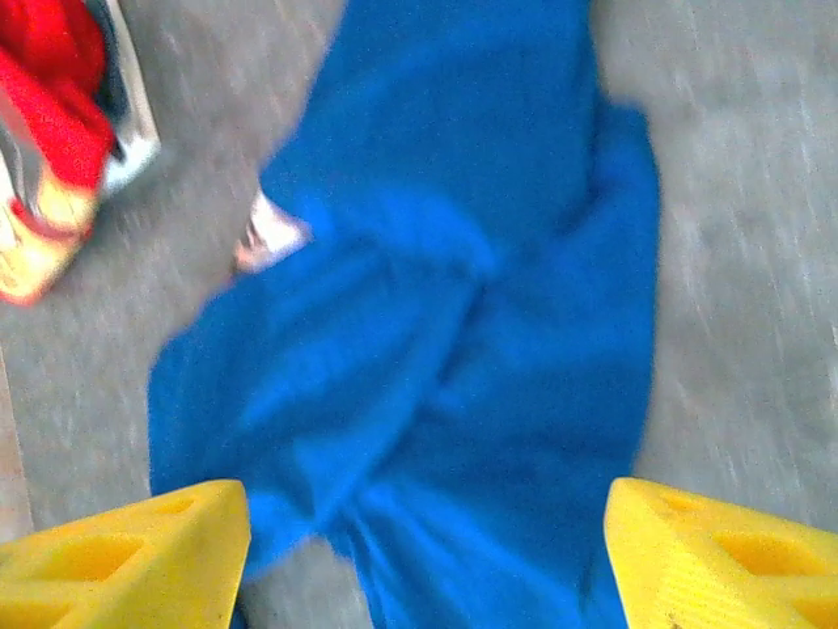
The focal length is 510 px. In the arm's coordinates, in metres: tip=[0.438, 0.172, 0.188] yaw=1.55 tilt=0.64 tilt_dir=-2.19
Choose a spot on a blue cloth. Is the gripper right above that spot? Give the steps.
Blue cloth: pixel (420, 392)
Going straight down, the gripper lands at: (615, 353)
Gap right in the image ≈ -0.102 m
Gap up in the image ≈ -0.032 m
Image right, in the arm's axes = (cos(yaw), sin(yaw)) = (cos(1.55), sin(1.55)) = (0.021, 1.000)
Image up, in the arm's axes = (-sin(yaw), cos(yaw)) = (-1.000, 0.021)
Move = gap right × image right + gap up × image up = -0.102 × (0.021, 1.000) + (-0.032) × (-1.000, 0.021) = (0.030, -0.103) m
Target = tip + move = (0.438, 0.172) + (0.030, -0.103) = (0.468, 0.069) m
Length of the move = √(0.030² + (-0.103)²) = 0.107 m
Lined up (within 0.02 m)? 0.107 ≥ 0.02, so no
